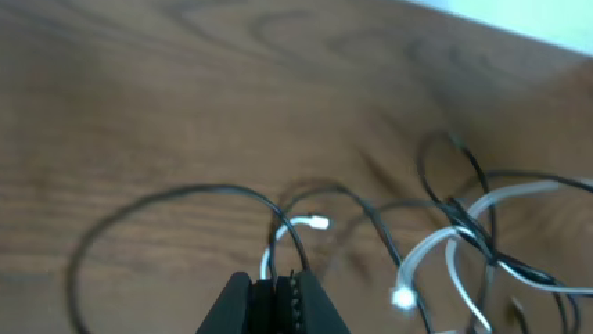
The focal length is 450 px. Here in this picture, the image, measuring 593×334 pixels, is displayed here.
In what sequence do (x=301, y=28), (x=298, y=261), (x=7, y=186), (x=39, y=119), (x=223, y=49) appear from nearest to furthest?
(x=7, y=186) < (x=39, y=119) < (x=298, y=261) < (x=223, y=49) < (x=301, y=28)

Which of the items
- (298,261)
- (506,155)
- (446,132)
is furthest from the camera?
(506,155)

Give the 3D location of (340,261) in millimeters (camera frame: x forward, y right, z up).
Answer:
(446, 41, -91)

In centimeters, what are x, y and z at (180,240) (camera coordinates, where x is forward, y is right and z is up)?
(36.7, -9.5, -6.0)

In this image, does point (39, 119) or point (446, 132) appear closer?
point (39, 119)

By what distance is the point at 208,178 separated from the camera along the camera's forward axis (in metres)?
0.40

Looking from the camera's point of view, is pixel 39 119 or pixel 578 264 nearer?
pixel 39 119

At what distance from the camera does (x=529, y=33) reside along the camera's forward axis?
2.658ft

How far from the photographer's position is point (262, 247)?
405 millimetres

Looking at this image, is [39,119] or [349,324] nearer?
[39,119]

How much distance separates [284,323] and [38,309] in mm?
288

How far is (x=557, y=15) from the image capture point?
767mm

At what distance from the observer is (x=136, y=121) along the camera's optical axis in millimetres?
376

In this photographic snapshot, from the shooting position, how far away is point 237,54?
1.495ft

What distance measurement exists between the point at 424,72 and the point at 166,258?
431 millimetres

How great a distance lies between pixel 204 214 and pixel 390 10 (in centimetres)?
40.8

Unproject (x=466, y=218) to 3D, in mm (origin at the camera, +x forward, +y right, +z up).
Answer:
(563, 205, -62)

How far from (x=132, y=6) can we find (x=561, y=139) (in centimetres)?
69.4

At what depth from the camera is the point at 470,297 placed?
0.53 m

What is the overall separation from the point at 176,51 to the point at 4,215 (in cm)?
20.4

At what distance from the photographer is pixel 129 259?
0.34 meters

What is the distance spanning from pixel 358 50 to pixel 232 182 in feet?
0.84

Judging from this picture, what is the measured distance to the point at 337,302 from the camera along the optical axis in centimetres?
42.9
